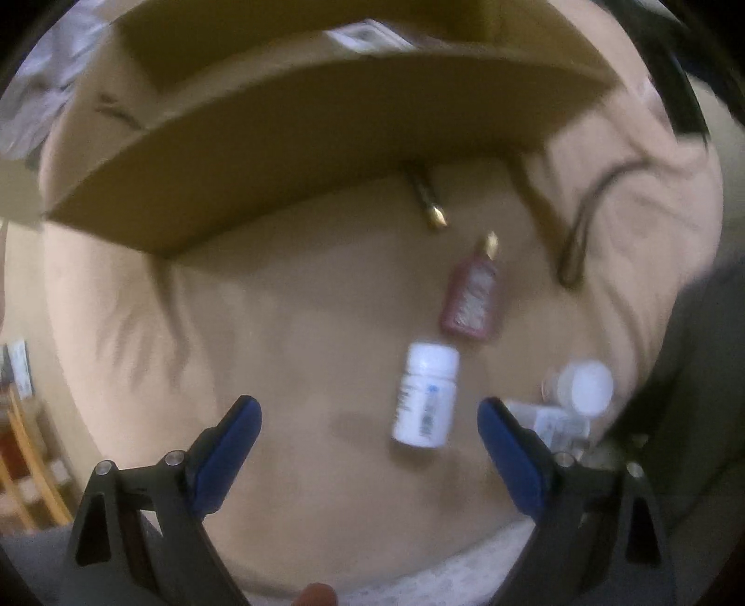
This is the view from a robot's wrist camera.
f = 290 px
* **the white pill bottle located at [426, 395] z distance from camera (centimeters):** 12.5
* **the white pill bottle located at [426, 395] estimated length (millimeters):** 50
